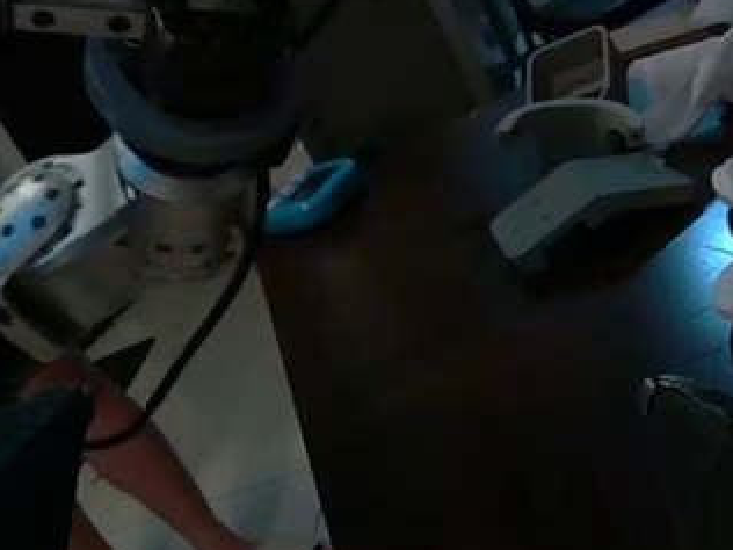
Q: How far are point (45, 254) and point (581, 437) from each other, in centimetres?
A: 19.1 centimetres
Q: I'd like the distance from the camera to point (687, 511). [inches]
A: 4.1 inches
